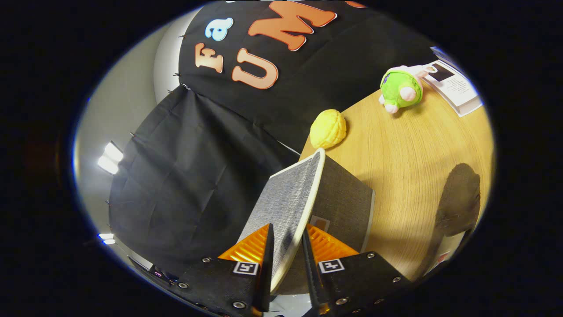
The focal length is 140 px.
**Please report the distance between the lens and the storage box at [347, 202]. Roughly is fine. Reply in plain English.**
Roughly 20 cm.

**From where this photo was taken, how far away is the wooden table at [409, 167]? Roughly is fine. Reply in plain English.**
I'd estimate 22 cm.

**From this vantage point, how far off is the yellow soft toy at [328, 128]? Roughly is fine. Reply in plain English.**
I'd say 47 cm.

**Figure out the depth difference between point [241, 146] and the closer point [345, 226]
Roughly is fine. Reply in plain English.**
Around 84 cm deeper.

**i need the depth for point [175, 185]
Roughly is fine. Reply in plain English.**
Close to 80 cm.

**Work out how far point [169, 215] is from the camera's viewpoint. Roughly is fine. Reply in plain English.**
That's 71 cm.

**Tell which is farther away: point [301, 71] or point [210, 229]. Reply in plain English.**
Point [210, 229], by depth.

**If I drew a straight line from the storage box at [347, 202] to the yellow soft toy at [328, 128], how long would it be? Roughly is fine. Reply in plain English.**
I'd say 34 cm.

